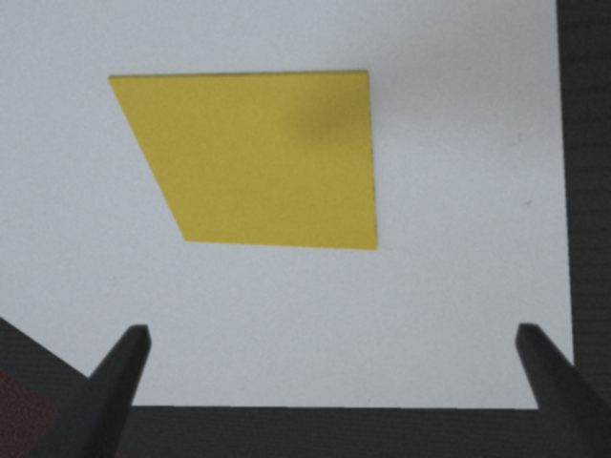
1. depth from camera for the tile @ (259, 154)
20 cm.
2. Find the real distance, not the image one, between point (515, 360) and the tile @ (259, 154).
19 cm.
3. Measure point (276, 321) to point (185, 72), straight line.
16 cm.
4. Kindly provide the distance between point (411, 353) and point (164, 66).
20 cm.
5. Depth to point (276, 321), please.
30 cm.
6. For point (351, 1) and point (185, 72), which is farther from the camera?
Point (185, 72).
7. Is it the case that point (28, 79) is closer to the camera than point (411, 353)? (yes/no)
Yes.
